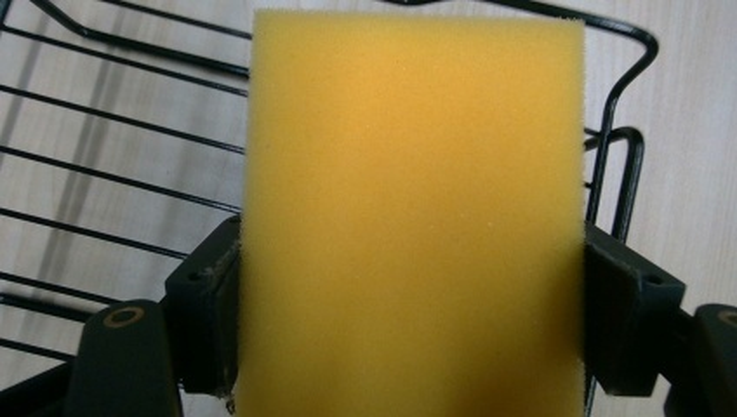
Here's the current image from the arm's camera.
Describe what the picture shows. A robot gripper holds a yellow sponge between its two black jaws, above a black wire rack.
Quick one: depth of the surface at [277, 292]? 69 millimeters
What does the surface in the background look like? It is a pale surface with a light wood-grain look.
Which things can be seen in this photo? Sponge, wire rack, gripper jaws, pale surface
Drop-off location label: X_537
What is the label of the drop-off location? The drop-off location is labelled X_537.
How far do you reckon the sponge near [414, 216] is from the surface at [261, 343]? 37 millimeters
